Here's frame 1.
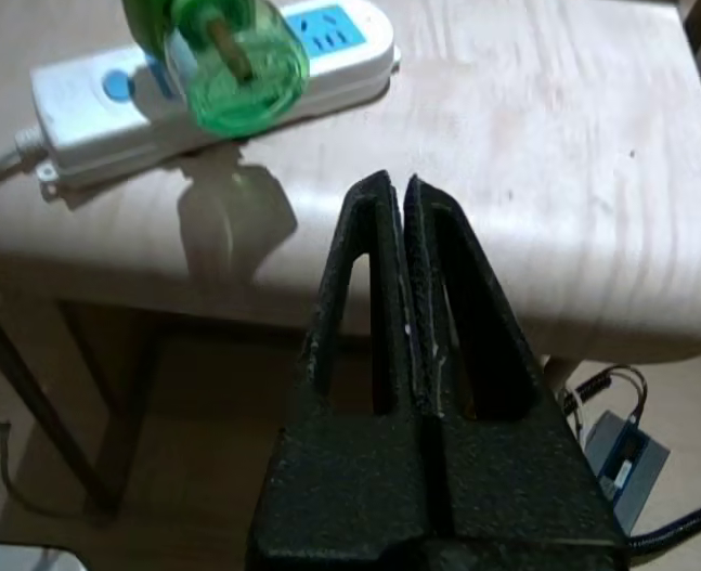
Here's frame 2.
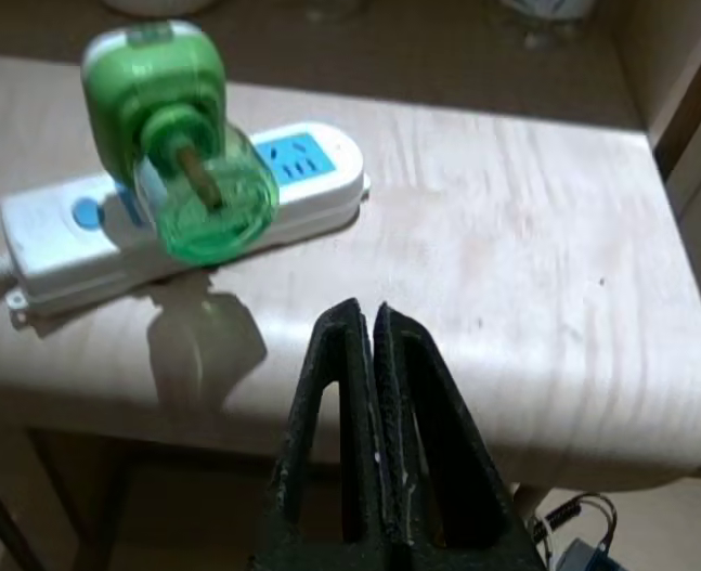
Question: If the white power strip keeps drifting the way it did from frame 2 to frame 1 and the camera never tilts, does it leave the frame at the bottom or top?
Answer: Top

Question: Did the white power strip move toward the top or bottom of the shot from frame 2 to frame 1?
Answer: Top

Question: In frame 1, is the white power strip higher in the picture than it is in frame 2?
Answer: Yes

